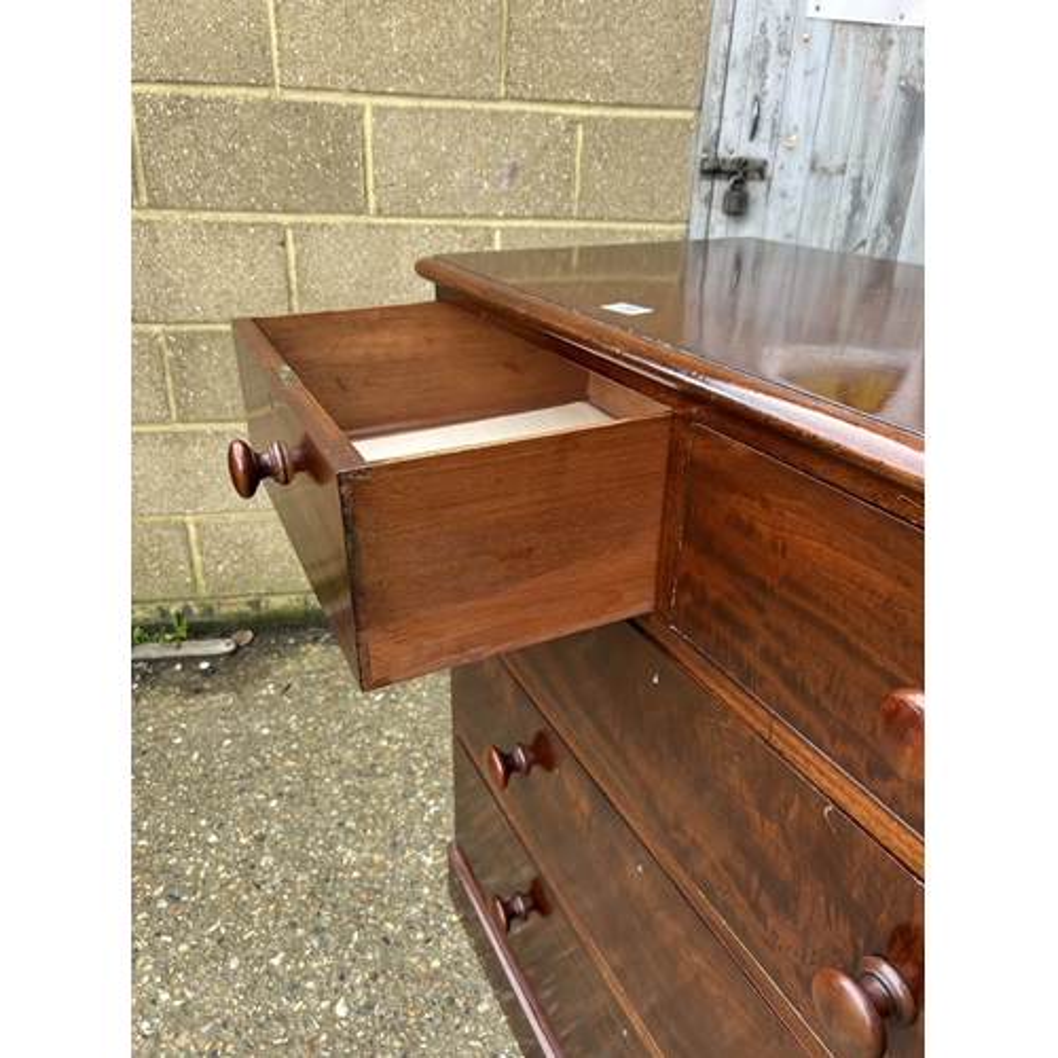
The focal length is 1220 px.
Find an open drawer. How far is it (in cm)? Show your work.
Location: (449, 483)
Edges: (242, 381), (657, 572)
Span in the image = √((657 - 242)² + (572 - 381)²) = 457 px
Physical span ≈ 41.5 cm
Distance = focal length × physical span / span in the image = 1220 × 41.5 / 457 = 110.8 cm
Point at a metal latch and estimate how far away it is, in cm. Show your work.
Location: (735, 168)
Edges: (703, 163), (767, 170)
Span in the image = √((767 - 703)² + (170 - 163)²) = 64 px
Physical span ≈ 13.0 cm
Distance = focal length × physical span / span in the image = 1220 × 13.0 / 64 = 247.8 cm
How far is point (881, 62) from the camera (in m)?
2.319
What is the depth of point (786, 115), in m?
2.428
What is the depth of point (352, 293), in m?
2.560
